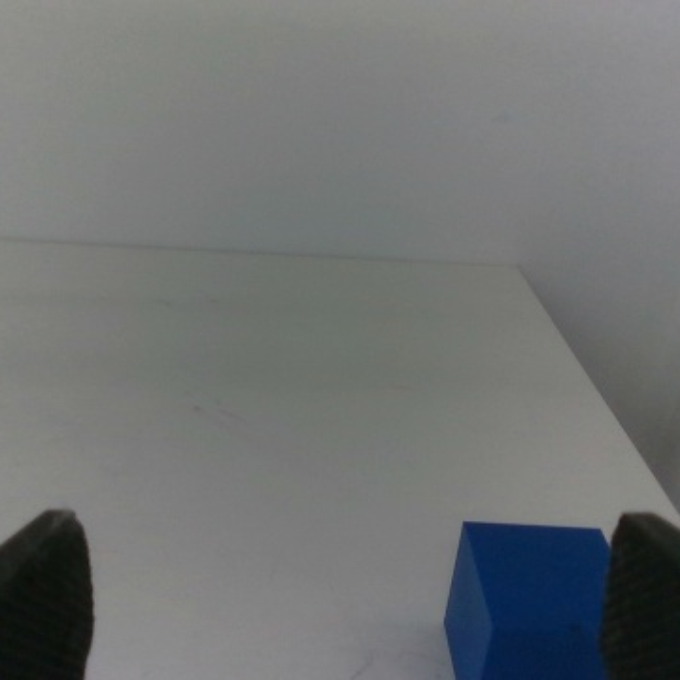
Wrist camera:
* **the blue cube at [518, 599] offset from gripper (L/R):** Right 6 centimeters.
